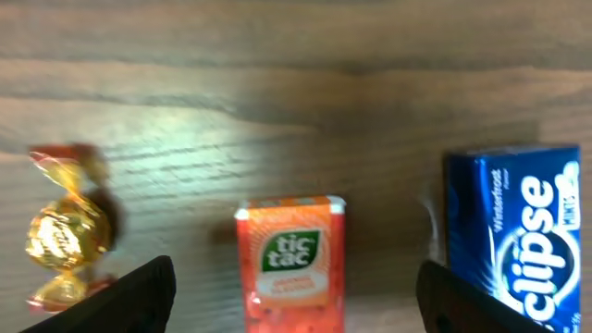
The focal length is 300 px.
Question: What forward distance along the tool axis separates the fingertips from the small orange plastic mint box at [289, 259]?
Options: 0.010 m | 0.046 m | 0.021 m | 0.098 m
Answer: 0.010 m

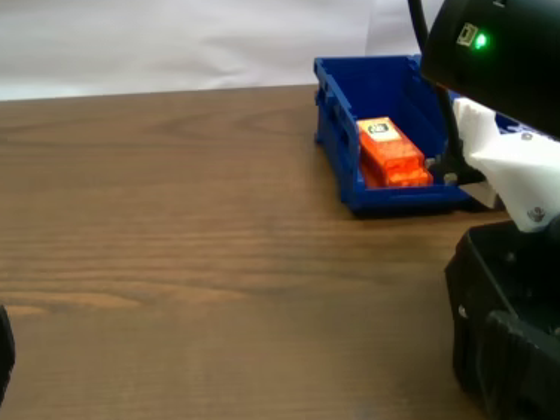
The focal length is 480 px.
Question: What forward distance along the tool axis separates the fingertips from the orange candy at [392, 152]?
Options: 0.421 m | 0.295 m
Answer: 0.295 m

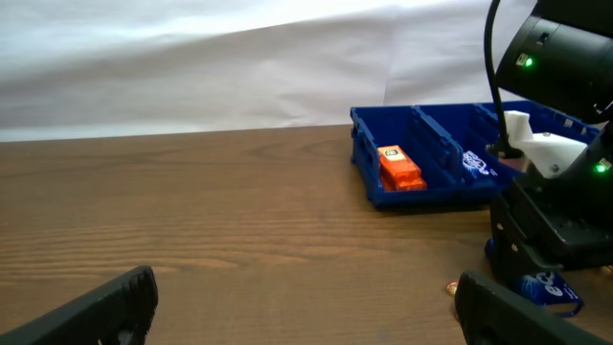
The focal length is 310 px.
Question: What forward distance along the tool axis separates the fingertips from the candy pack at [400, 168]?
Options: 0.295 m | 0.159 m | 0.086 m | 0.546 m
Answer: 0.295 m

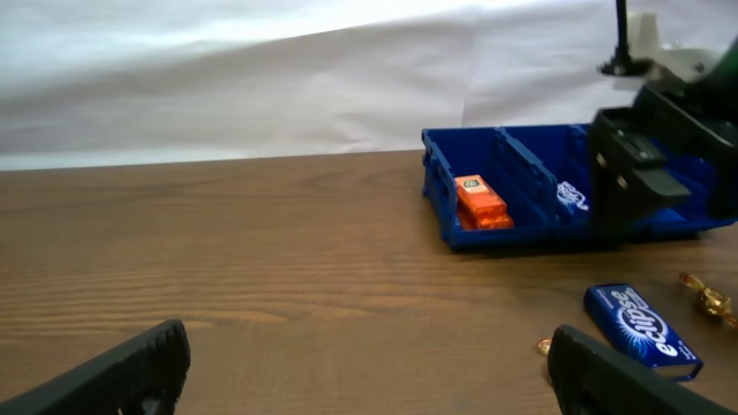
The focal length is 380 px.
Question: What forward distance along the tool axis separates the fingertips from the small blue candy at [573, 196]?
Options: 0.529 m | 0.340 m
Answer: 0.340 m

